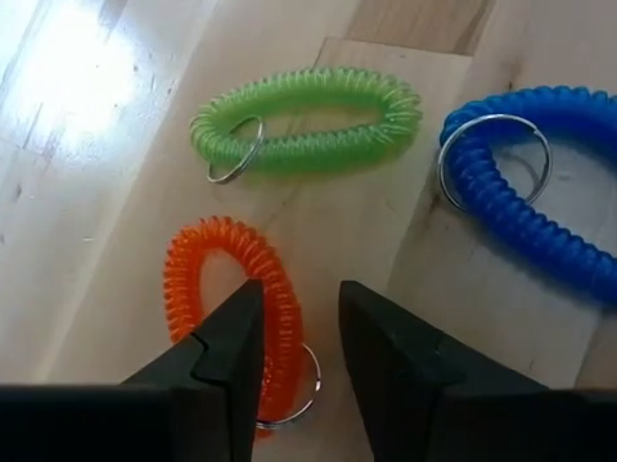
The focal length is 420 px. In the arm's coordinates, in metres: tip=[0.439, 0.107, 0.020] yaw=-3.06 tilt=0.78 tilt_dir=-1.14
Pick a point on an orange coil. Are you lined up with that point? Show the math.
Orange coil: pixel (225, 235)
Going straight down, the gripper lands at: (301, 306)
Gap right in the picture ≈ -0.020 m
Gap up in the picture ≈ 0.022 m
Picture right, in the arm's axes = (cos(yaw), sin(yaw)) = (cos(-3.06), sin(-3.06)) = (-0.997, -0.082)
Picture up, in the arm's axes = (-sin(yaw), cos(yaw)) = (0.082, -0.997)
Move = gap right × picture right + gap up × picture up = -0.020 × (-0.997, -0.082) + 0.022 × (0.082, -0.997) = (0.022, -0.020) m
Target = tip + move = (0.439, 0.107) + (0.022, -0.020) = (0.461, 0.087) m
Distance to move = √(0.022² + (-0.020)²) = 0.030 m
Lined up (within 0.02 m)? 0.030 ≥ 0.02, so no
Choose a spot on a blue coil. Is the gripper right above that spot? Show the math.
Blue coil: pixel (590, 117)
Going straight down, the gripper lands at: (301, 306)
Gap right in the picture ≈ 0.070 m
Gap up in the picture ≈ 0.036 m
Picture right, in the arm's axes = (cos(yaw), sin(yaw)) = (cos(-3.06), sin(-3.06)) = (-0.997, -0.082)
Picture up, in the arm's axes = (-sin(yaw), cos(yaw)) = (0.082, -0.997)
Move = gap right × picture right + gap up × picture up = 0.070 × (-0.997, -0.082) + 0.036 × (0.082, -0.997) = (-0.067, -0.042) m
Target = tip + move = (0.439, 0.107) + (-0.067, -0.042) = (0.372, 0.065) m
Distance to move = √((-0.067)² + (-0.042)²) = 0.079 m
Lined up (within 0.02 m)? 0.079 ≥ 0.02, so no
